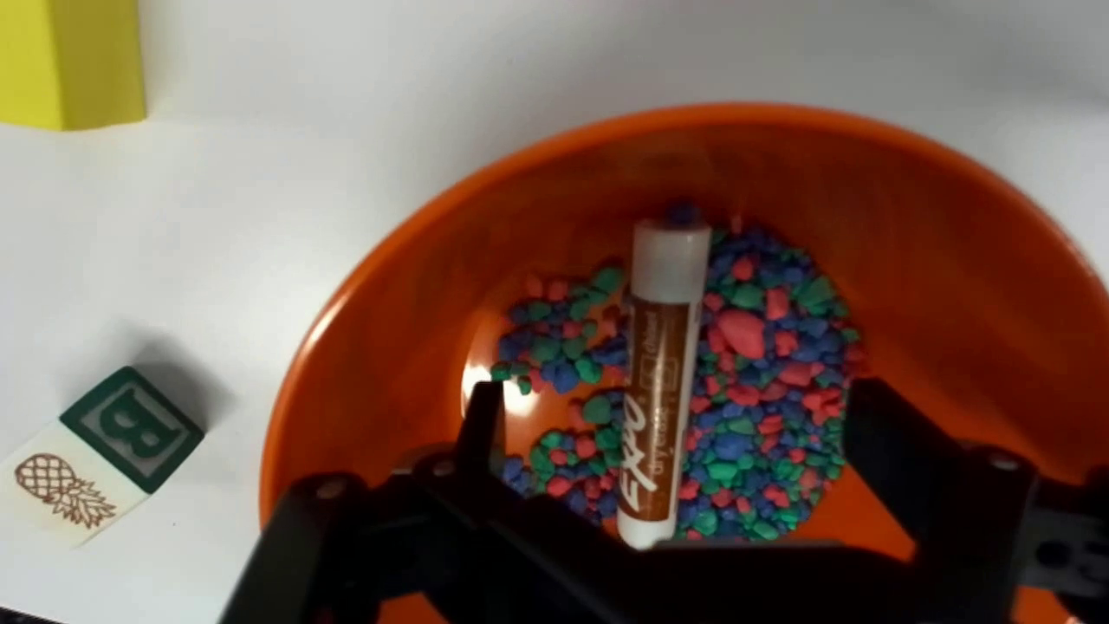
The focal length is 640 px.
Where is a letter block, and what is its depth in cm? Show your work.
Position in the image: (101, 459)
Edges: (49, 422), (125, 515)
Apparent span = √((125 - 49)² + (515 - 422)²) = 120 px
Physical span ≈ 3.0 cm
Depth = focal length · physical span / apparent span = 640 · 3.0 / 120 = 16.0 cm
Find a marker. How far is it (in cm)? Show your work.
Position in the image: (659, 382)
Edges: (627, 379), (690, 387)
Apparent span = √((690 - 627)² + (387 - 379)²) = 64 px
Physical span ≈ 1.6 cm
Depth = focal length · physical span / apparent span = 640 · 1.6 / 64 = 16.0 cm
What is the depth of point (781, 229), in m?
0.162
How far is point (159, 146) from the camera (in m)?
0.160
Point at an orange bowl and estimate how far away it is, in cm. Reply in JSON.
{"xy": [910, 217], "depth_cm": 11.7}
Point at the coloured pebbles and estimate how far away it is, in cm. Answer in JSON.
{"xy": [762, 408], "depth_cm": 18.4}
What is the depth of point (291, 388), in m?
0.115
